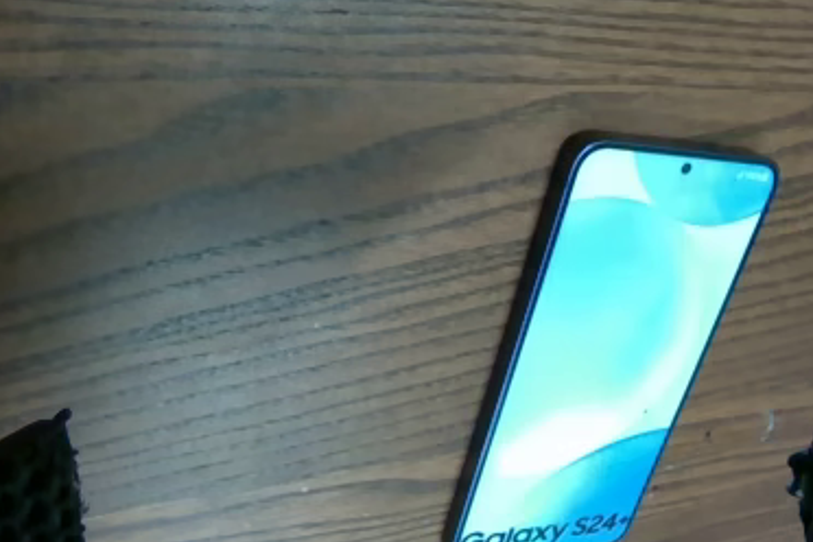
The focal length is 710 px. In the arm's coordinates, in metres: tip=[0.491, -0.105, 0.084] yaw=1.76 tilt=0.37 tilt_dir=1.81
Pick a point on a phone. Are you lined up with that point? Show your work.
Phone: at (654, 208)
Spot straight below the gripper: (284, 200)
Gap right in the image ≈ 0.103 m
Gap up in the image ≈ -0.015 m
Image right, in the arm's axes = (cos(yaw), sin(yaw)) = (cos(1.76), sin(1.76)) = (-0.188, 0.982)
Image up, in the arm's axes = (-sin(yaw), cos(yaw)) = (-0.982, -0.188)
Move = gap right * image right + gap up * image up = 0.103 * (-0.188, 0.982) + (-0.015) * (-0.982, -0.188) = (-0.005, 0.104) m
Goal = tip + move = (0.491, -0.105) + (-0.005, 0.104) = (0.486, -0.001) m
Distance to move = sqrt((-0.005)^2 + 0.104^2) = 0.104 m
Lined up (within 0.02 m)? 0.104 >= 0.02, so no
